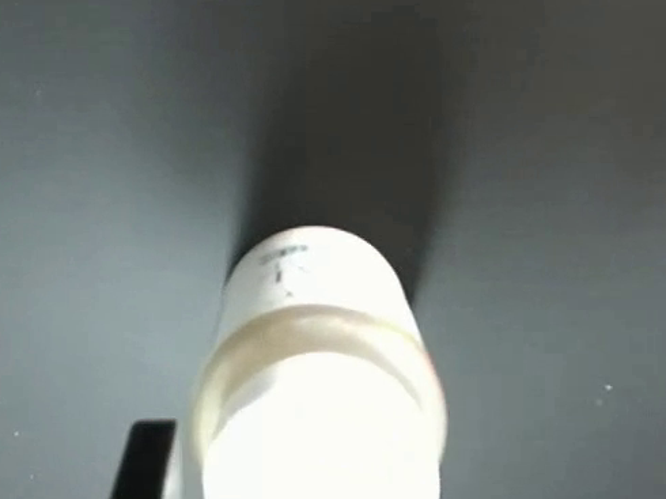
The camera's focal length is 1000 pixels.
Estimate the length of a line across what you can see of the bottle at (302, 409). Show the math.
Physical size ≈ 4.8 cm
Endpoints: (193, 398), (445, 425)
Size in the image = √((445 − 193)² + (425 − 398)²) = 253 px
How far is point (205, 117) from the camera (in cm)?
25.8
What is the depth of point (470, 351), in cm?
27.7
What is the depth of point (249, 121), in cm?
25.8
